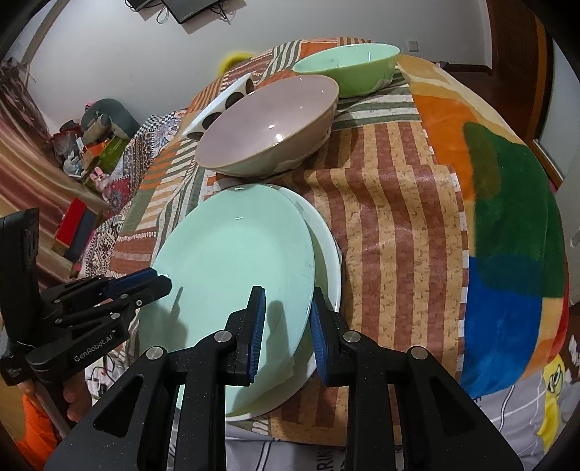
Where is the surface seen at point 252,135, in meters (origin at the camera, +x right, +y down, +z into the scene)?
(-0.037, -0.123, 0.240)

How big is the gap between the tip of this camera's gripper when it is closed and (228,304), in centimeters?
5.2

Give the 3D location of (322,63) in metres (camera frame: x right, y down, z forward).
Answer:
(0.057, -0.257, 0.248)

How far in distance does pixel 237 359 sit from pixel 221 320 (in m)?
0.09

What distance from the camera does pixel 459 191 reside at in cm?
10.2

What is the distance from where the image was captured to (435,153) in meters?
0.14

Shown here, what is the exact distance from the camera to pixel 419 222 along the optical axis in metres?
0.13

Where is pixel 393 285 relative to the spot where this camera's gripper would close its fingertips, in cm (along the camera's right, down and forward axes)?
(7.2, -0.7, 0.5)

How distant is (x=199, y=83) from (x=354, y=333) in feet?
5.64

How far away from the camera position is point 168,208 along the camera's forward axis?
288 mm

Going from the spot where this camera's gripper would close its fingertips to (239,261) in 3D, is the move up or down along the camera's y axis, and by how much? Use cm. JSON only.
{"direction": "up", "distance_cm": 2.1}

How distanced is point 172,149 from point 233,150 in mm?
270

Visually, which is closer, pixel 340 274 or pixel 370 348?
pixel 370 348

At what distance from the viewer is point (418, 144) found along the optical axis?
156 millimetres

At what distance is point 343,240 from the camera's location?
15.8 cm

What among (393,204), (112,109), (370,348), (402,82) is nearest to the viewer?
(370,348)

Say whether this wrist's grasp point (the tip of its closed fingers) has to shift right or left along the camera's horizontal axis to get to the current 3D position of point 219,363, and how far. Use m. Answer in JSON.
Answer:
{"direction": "left", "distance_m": 0.023}

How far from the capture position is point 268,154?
155mm

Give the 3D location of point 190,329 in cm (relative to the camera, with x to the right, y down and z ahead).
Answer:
(-7.7, 7.3, 16.4)

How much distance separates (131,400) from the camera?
0.04 meters

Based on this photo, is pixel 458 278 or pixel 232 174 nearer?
pixel 458 278

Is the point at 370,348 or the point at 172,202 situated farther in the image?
the point at 172,202

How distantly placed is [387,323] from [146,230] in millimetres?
342

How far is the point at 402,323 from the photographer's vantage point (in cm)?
12.5

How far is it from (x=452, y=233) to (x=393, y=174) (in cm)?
5.5

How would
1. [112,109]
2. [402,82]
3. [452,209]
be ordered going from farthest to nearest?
[112,109] > [402,82] > [452,209]

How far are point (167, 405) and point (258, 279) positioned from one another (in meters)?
0.11
